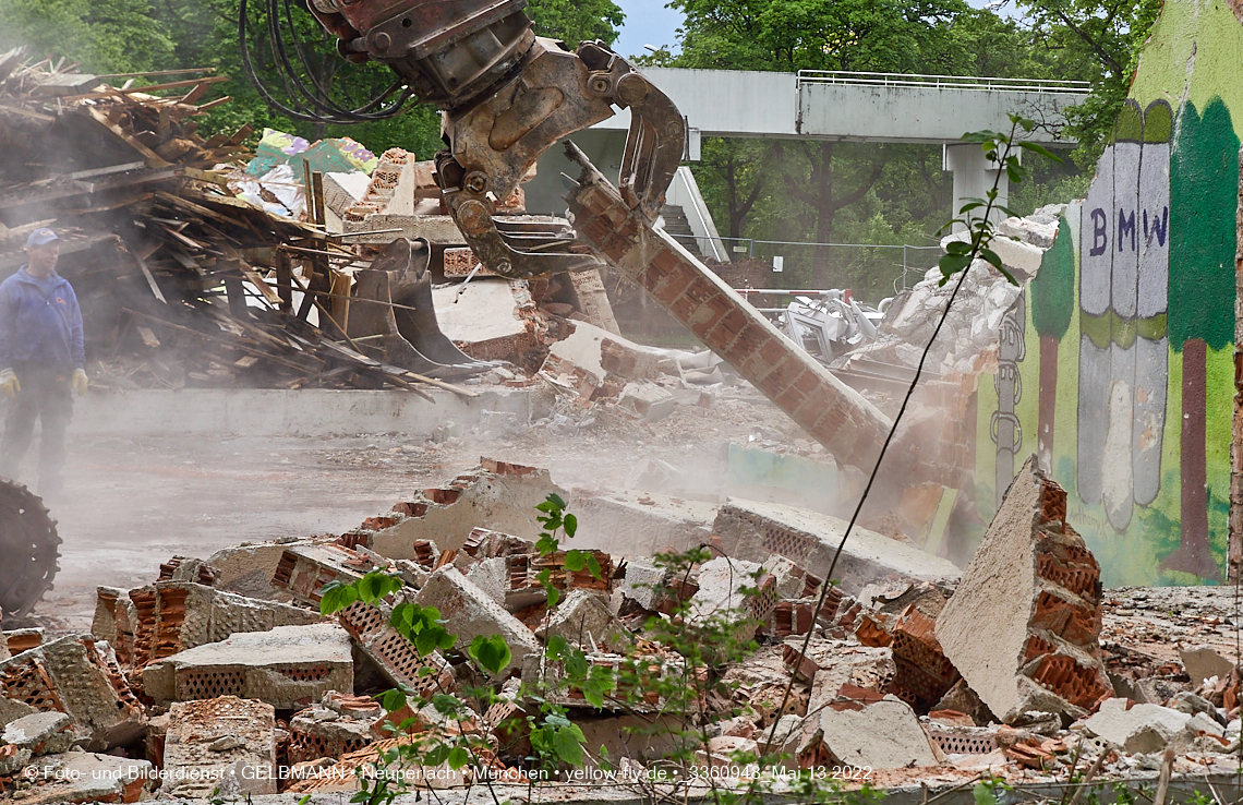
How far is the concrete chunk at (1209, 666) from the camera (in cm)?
725.8
